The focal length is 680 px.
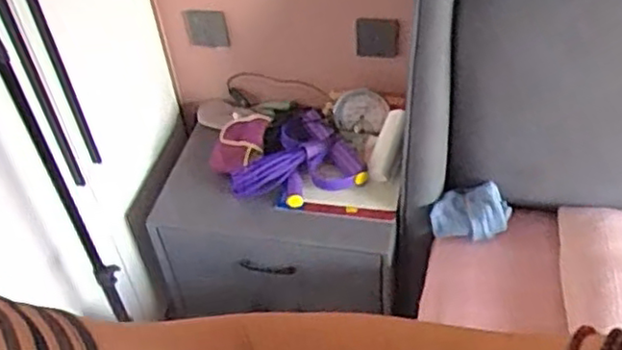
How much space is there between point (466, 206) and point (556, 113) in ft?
0.78

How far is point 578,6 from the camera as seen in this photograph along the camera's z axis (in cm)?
117.0

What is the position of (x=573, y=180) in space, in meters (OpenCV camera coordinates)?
(0.489, 0.010, 1.271)

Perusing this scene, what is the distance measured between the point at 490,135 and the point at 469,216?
0.531 feet

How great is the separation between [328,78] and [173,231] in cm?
51.4

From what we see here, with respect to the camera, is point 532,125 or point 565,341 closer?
point 565,341

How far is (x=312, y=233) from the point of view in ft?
4.63

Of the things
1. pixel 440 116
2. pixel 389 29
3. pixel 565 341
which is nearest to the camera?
pixel 565 341

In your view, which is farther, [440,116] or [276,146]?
[276,146]

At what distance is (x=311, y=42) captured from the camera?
1.58 metres

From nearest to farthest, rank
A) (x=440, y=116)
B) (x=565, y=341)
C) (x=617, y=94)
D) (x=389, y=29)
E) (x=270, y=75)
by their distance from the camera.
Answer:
(x=565, y=341) < (x=617, y=94) < (x=440, y=116) < (x=389, y=29) < (x=270, y=75)

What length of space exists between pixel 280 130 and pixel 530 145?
0.57 m

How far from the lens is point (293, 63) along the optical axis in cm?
163.1

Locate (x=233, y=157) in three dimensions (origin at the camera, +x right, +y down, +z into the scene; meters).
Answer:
(-0.179, -0.041, 1.550)

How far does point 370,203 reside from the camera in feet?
4.72

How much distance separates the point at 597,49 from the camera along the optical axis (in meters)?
1.19

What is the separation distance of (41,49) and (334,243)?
2.191 ft

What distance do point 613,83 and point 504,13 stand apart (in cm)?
22.6

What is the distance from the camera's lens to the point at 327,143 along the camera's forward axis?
150.7 centimetres

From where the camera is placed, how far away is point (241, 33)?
5.441 feet

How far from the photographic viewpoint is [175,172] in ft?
5.05

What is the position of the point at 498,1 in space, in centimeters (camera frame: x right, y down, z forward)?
(33.1, -30.7, 119.9)

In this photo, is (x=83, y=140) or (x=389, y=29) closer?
(x=83, y=140)
